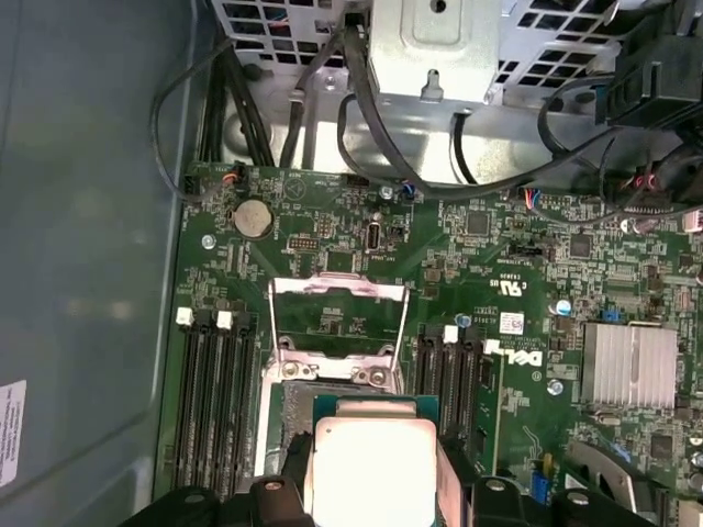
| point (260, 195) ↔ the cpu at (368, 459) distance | 151 mm |
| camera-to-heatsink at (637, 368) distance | 225 mm |
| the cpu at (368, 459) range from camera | 147 mm |
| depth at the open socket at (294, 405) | 226 mm |
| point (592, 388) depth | 227 mm |
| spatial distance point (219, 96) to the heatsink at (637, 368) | 277 mm |
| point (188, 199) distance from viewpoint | 221 mm |
